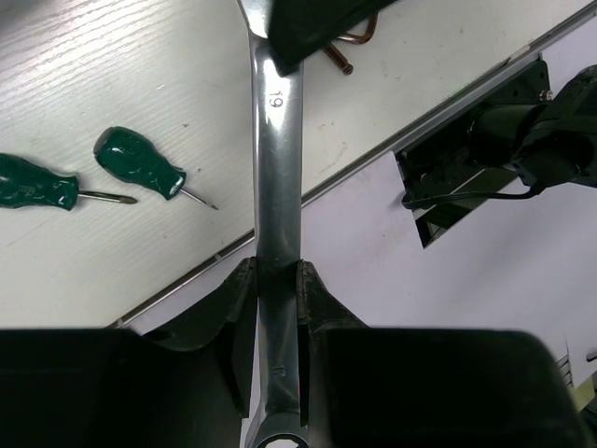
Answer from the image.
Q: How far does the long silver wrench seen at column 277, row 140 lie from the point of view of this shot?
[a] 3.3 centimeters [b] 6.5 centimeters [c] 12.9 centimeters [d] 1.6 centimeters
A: [c]
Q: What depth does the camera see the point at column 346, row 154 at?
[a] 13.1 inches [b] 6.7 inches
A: [a]
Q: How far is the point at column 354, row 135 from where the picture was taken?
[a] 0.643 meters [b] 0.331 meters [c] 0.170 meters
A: [b]
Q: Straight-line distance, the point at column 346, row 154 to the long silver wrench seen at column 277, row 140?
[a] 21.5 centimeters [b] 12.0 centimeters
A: [a]
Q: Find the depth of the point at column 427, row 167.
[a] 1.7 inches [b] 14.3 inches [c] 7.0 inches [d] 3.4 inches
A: [b]
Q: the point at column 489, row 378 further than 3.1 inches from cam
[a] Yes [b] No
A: [b]
